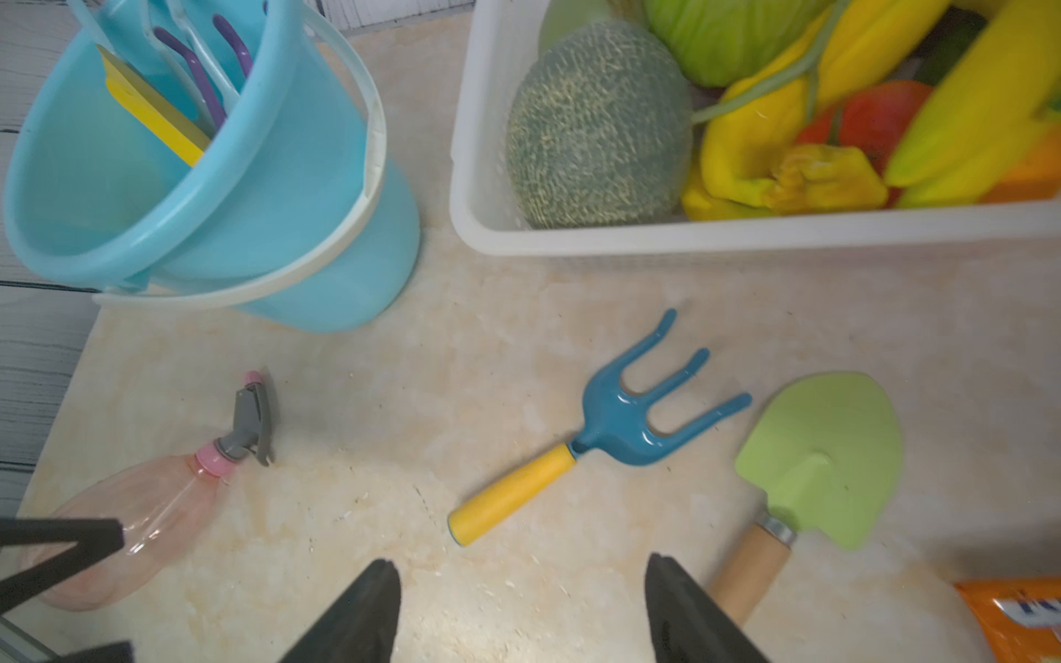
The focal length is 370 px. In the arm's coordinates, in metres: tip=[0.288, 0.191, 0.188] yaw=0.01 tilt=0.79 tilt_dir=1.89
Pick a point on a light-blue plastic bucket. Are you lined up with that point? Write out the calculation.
Light-blue plastic bucket: at (282, 231)
Going straight down, the gripper lands at: (600, 501)
Error right in the picture ≈ -0.155 m
Error up in the picture ≈ 0.140 m
Picture right, in the arm's axes = (cos(yaw), sin(yaw)) = (cos(0.01), sin(0.01)) = (1.000, 0.010)
Picture up, in the arm's axes = (-sin(yaw), cos(yaw)) = (-0.010, 1.000)
Move = error right × picture right + error up × picture up = -0.155 × (1.000, 0.010) + 0.140 × (-0.010, 1.000) = (-0.156, 0.138) m
New position = tip + move = (0.288, 0.191) + (-0.156, 0.138) = (0.132, 0.329) m
Length of the move = √((-0.156)² + 0.138²) = 0.208 m
Lined up (within 0.02 m)? 0.208 ≥ 0.02, so no
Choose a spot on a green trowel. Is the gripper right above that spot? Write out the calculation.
Green trowel: at (819, 454)
Going straight down, the gripper lands at: (600, 501)
Error right in the picture ≈ 0.131 m
Error up in the picture ≈ 0.030 m
Picture right, in the arm's axes = (cos(yaw), sin(yaw)) = (cos(0.01), sin(0.01)) = (1.000, 0.010)
Picture up, in the arm's axes = (-sin(yaw), cos(yaw)) = (-0.010, 1.000)
Move = error right × picture right + error up × picture up = 0.131 × (1.000, 0.010) + 0.030 × (-0.010, 1.000) = (0.131, 0.031) m
New position = tip + move = (0.288, 0.191) + (0.131, 0.031) = (0.419, 0.222) m
Length of the move = √(0.131² + 0.031²) = 0.135 m
Lined up (within 0.02 m)? 0.135 ≥ 0.02, so no
